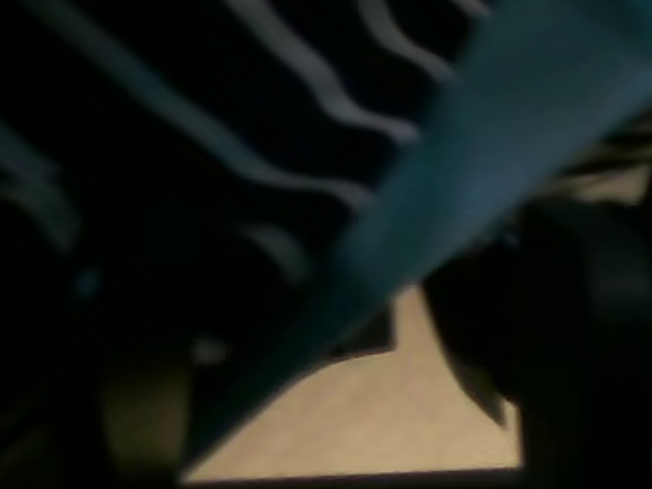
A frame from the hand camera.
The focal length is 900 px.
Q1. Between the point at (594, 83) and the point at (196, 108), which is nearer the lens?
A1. The point at (196, 108)

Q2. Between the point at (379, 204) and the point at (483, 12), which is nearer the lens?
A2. The point at (379, 204)

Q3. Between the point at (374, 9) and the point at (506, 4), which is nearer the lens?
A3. The point at (374, 9)

